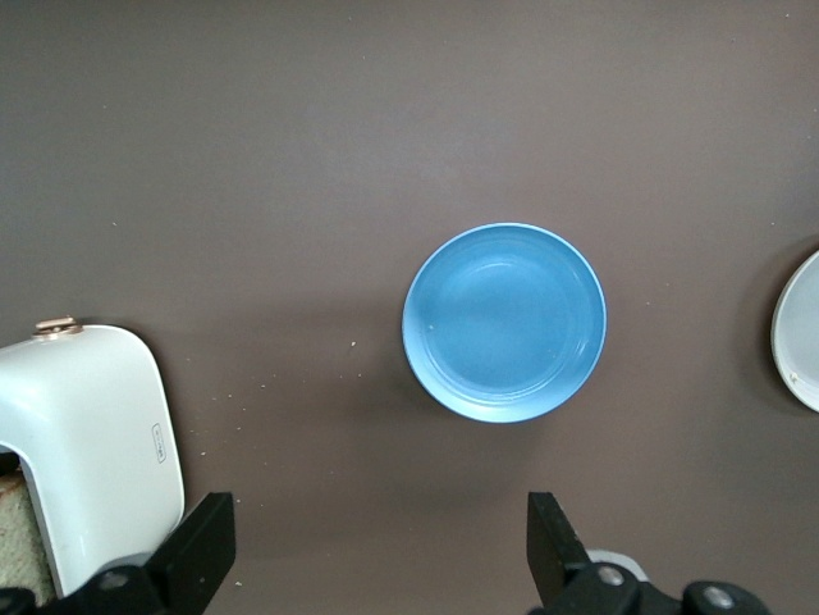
Taking rightward in the camera view as positive, is the sideways position of the toaster minus that of the gripper positive or negative? Negative.
Seen from the wrist camera, if the arm fetches the toaster and brings it back to the gripper's starting point, is the trip out a move to the left? Yes.
